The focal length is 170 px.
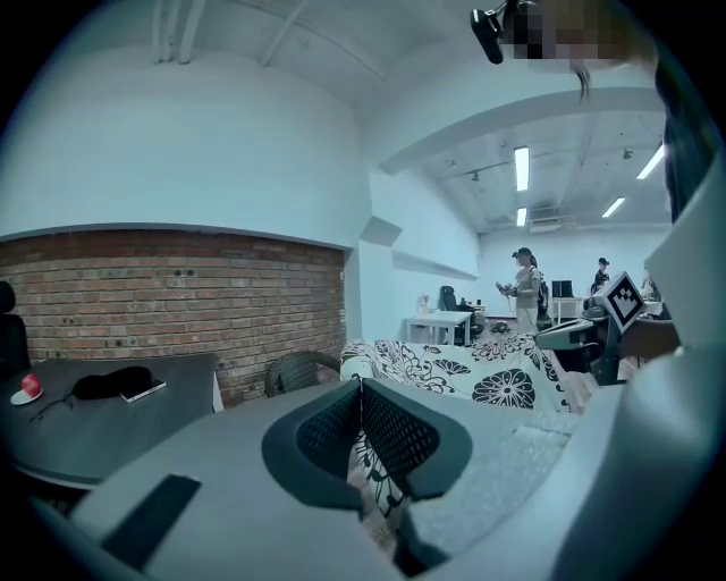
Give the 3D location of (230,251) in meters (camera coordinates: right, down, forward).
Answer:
(-0.789, -0.233, 0.857)

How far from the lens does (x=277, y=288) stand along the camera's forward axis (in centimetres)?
105.6

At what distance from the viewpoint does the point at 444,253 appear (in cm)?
264.1

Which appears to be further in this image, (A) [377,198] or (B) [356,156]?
(B) [356,156]

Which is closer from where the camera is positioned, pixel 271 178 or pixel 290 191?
pixel 271 178

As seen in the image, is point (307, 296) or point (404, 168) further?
point (404, 168)

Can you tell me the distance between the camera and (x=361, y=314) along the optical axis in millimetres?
1314

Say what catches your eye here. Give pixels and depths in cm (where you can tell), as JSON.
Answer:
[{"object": "fabric", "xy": [370, 461]}, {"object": "chair", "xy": [298, 370], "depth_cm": 104.0}, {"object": "cushion", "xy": [477, 370]}]

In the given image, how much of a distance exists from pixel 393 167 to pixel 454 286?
9.176ft

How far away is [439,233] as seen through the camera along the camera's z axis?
8.433 feet

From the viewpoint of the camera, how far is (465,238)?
367.5 centimetres

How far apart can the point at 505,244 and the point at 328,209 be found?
5228 millimetres

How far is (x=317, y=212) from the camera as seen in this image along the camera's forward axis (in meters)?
1.124

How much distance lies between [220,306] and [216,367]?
13.97 inches

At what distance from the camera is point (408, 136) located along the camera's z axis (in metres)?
1.064

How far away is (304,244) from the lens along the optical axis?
120.0 cm

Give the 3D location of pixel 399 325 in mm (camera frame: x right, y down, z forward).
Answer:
(426, 408, 1960)

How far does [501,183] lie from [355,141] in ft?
10.137
